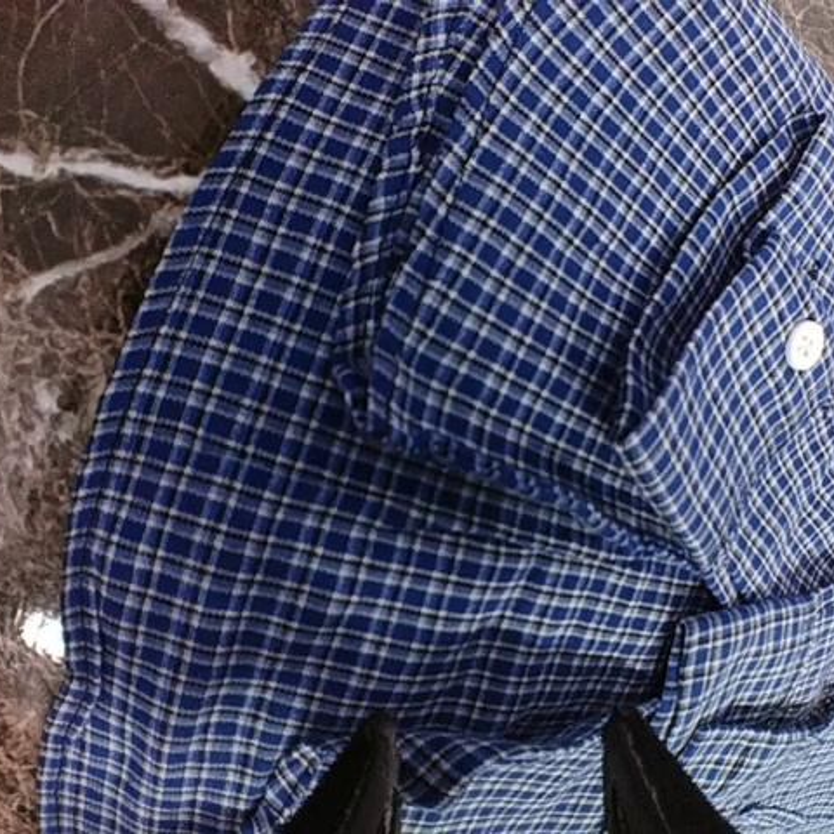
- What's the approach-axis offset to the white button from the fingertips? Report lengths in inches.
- 2.6 inches
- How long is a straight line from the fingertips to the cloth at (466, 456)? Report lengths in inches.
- 1.9 inches
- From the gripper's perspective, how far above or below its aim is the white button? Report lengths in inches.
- up by 2.1 inches
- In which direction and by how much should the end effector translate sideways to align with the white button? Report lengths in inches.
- right by 2.9 inches
